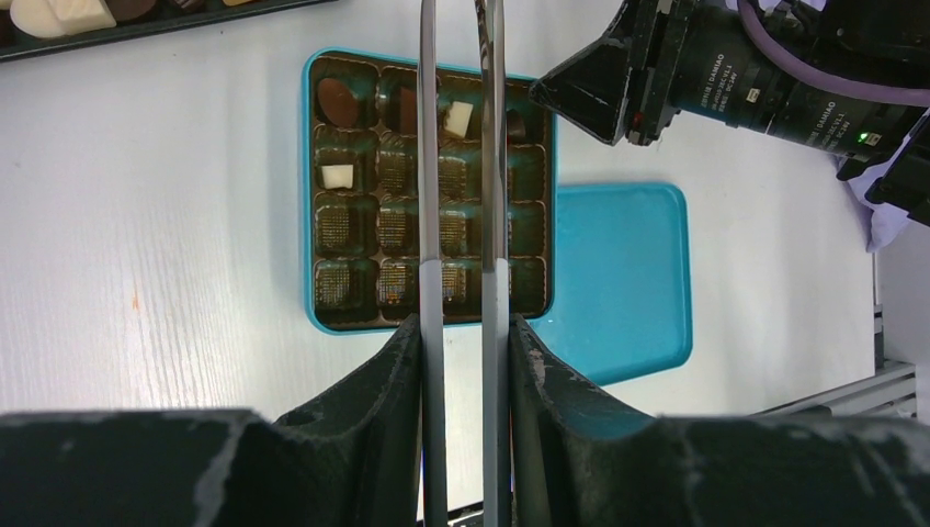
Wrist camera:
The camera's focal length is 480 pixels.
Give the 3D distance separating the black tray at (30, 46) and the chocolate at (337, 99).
~0.165 m
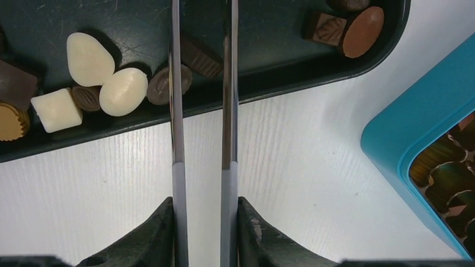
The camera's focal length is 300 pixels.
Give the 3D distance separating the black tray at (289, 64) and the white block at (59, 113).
~0.174 m
